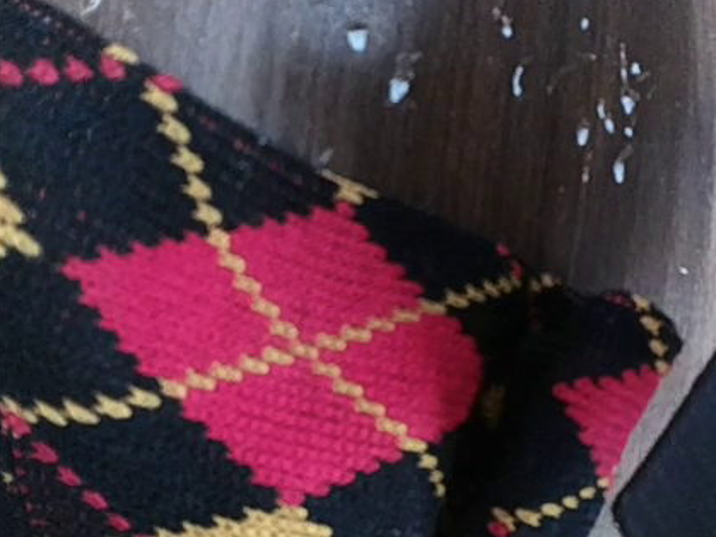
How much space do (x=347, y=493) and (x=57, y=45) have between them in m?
0.059

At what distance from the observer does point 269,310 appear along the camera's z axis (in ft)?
0.209

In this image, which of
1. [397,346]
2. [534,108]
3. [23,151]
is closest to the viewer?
[23,151]

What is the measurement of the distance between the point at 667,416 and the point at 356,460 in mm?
97

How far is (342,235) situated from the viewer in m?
0.069

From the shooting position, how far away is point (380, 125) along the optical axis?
79 mm

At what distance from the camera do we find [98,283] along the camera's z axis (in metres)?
0.055

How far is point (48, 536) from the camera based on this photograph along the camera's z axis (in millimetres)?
53

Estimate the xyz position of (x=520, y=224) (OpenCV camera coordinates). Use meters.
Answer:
(0.027, -0.008, 0.093)

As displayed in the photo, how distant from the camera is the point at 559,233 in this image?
0.098 meters

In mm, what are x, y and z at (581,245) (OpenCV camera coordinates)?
(41, -5, 101)

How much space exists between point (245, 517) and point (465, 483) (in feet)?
0.109

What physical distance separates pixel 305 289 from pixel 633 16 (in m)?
0.092

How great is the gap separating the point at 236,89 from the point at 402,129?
25mm

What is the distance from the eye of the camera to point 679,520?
0.055 m

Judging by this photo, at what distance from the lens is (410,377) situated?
0.071m

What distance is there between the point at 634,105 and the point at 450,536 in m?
0.090

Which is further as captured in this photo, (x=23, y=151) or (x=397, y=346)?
(x=397, y=346)

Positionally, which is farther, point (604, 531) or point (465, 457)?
point (604, 531)

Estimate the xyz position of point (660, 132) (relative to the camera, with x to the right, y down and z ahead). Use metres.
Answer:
(0.065, -0.031, 0.111)

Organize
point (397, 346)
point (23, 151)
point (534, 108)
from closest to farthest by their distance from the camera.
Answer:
point (23, 151) < point (397, 346) < point (534, 108)

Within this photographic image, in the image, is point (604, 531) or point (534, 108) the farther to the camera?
point (604, 531)

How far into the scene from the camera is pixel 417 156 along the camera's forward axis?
0.271 feet
